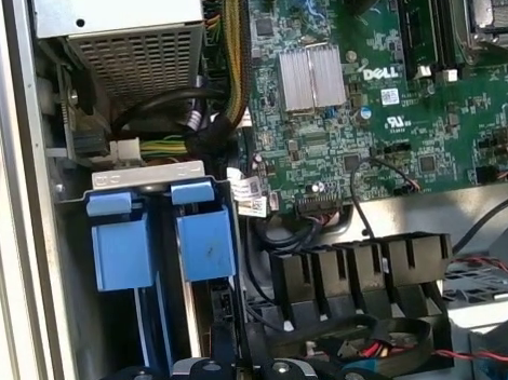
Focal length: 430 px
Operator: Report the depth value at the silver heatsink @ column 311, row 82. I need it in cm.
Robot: The depth of the silver heatsink @ column 311, row 82 is 30.4 centimeters.
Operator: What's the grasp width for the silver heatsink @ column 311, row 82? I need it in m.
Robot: The silver heatsink @ column 311, row 82 has a width of 0.044 meters.
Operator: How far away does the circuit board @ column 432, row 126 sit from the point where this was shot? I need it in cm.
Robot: In camera coordinates, the circuit board @ column 432, row 126 has a depth of 31.9 centimeters.
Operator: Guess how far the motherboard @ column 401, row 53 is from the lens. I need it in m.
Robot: Along the camera's viewing axis, the motherboard @ column 401, row 53 is 0.317 meters out.
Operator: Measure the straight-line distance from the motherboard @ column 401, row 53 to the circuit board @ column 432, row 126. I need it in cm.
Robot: Measured in 3D, the distance from the motherboard @ column 401, row 53 to the circuit board @ column 432, row 126 is 6.0 centimeters.
